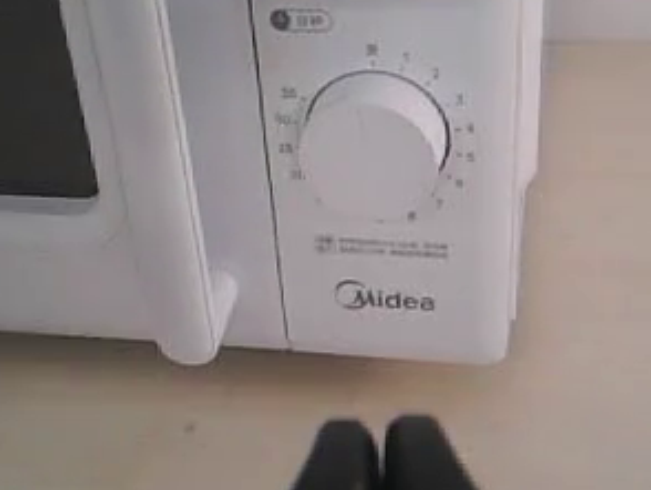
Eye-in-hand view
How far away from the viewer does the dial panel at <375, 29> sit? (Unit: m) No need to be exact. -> Around 0.32 m.
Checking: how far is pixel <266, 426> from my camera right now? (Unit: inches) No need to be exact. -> Around 16 in.
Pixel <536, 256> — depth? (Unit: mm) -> Around 480 mm.
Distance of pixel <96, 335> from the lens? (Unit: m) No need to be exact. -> Around 0.42 m.
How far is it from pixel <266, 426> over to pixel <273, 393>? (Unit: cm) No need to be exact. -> Around 2 cm.
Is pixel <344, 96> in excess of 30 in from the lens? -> Nope.
